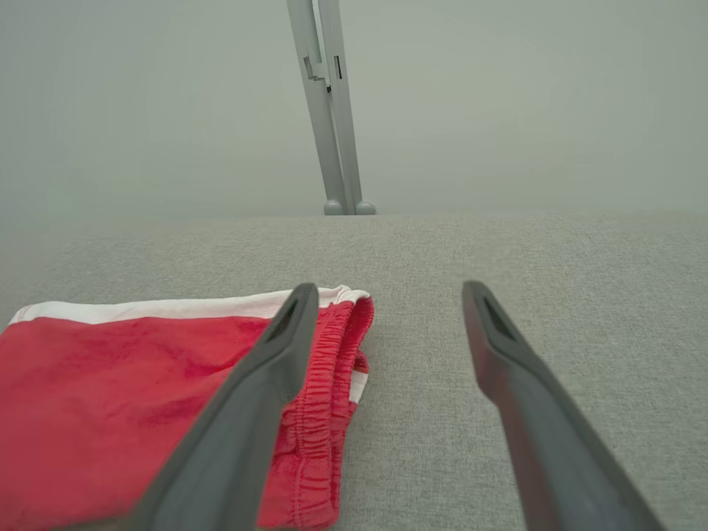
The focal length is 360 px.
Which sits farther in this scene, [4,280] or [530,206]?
[530,206]

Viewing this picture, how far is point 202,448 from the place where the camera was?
62mm

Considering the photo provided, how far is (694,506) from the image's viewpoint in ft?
0.509

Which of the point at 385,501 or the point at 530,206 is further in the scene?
the point at 530,206

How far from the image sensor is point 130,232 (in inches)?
18.06

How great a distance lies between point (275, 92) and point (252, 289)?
17.74 inches

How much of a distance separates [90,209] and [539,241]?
0.959 m

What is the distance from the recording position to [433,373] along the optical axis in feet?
0.762

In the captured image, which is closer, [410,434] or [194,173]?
[410,434]

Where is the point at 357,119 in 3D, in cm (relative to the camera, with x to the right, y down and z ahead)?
(0.7, -25.3, 63.2)

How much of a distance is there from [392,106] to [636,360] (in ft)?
1.700

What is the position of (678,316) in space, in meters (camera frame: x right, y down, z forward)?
(0.233, 0.036, 0.243)

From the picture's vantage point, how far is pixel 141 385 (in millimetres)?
240

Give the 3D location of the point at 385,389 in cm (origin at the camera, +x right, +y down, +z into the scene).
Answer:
(2.0, 7.8, 22.9)

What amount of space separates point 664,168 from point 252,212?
2.534 feet

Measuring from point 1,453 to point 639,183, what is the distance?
83.4 cm

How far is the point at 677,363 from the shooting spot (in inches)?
8.41

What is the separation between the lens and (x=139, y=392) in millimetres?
235

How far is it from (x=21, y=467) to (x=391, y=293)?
0.251 metres

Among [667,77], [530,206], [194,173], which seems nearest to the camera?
[667,77]

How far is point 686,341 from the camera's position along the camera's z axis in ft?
0.738

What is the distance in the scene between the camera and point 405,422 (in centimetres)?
21.0

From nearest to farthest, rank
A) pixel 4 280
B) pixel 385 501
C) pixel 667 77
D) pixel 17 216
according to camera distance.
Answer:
pixel 385 501
pixel 4 280
pixel 667 77
pixel 17 216
